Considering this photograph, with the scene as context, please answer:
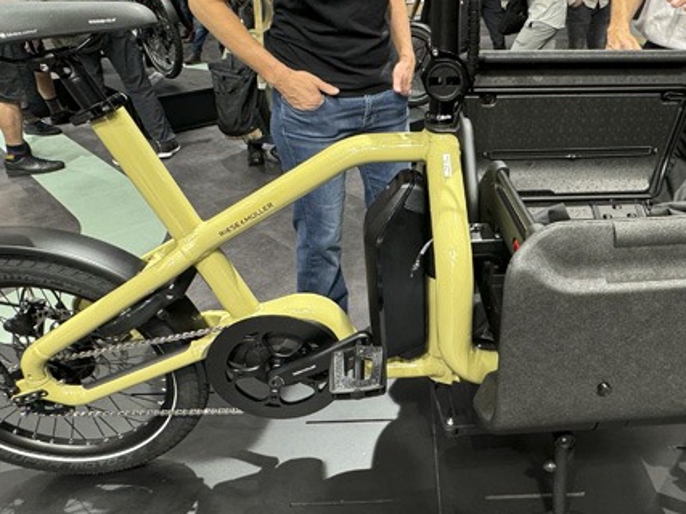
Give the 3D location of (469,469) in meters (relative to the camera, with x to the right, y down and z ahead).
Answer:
(0.34, 0.55, 1.52)

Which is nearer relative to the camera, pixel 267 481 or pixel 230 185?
pixel 267 481

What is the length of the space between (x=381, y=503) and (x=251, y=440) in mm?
411

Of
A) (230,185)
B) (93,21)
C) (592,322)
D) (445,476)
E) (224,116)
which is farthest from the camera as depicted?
(230,185)

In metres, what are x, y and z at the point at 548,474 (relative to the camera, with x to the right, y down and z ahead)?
(0.53, 0.56, 1.48)

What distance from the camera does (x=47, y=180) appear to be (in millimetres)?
3803

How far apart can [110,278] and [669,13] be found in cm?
163

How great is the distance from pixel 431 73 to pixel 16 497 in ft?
4.73

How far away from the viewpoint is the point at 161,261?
135 centimetres

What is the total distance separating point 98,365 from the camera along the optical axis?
5.18 ft

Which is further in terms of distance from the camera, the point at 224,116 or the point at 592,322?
the point at 224,116

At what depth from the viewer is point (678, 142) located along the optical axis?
5.21 feet

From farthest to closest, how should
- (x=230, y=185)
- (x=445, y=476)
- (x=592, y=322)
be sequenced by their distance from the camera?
(x=230, y=185) > (x=445, y=476) > (x=592, y=322)

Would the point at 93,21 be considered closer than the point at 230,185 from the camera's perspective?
Yes

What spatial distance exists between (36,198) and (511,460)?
10.2 feet

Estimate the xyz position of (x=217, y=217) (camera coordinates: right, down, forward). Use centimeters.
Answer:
(-27, -9, 134)

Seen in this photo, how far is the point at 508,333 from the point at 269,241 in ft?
7.07

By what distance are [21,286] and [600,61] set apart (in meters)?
1.53

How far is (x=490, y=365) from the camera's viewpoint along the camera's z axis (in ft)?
3.92

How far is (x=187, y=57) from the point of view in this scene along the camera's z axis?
7099 millimetres

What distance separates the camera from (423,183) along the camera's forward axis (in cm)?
117

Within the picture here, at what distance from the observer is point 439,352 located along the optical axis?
1251 mm

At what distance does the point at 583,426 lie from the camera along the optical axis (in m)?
0.97
